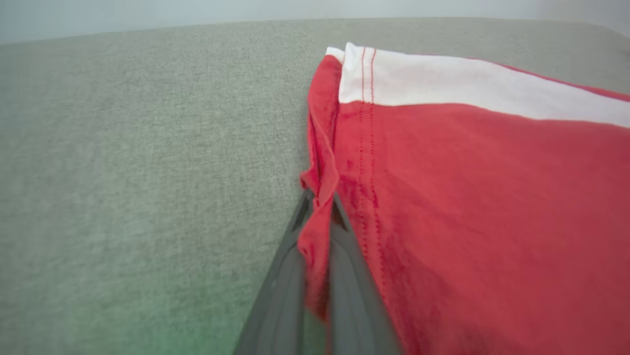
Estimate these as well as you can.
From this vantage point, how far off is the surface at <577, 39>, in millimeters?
About 251 millimeters.
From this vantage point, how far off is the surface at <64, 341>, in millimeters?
About 65 millimeters.
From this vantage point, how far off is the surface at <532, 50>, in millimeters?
About 209 millimeters.
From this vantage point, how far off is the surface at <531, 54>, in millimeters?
About 204 millimeters.
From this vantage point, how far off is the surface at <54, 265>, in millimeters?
About 73 millimeters.
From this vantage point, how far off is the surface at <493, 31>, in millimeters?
About 223 millimeters.
